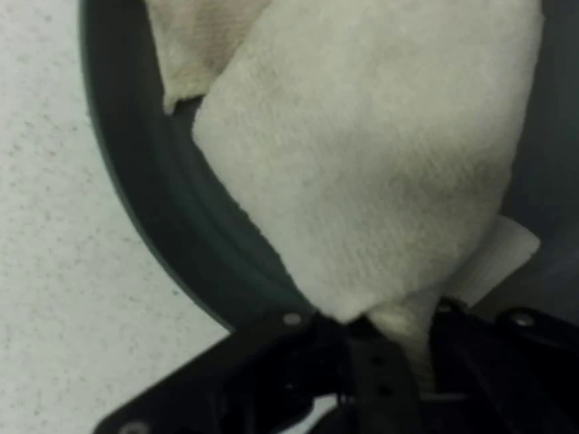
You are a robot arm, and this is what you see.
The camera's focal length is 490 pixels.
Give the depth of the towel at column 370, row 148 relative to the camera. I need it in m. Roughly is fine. About 0.13 m.
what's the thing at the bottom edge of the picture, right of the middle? it's a black robot gripper with visible screws.
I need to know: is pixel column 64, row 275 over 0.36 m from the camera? no
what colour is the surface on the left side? it's white with small grey speckles.
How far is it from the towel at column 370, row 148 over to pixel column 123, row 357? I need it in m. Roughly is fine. They're about 0.15 m apart.
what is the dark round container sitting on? it's sitting on a pale speckled surface.
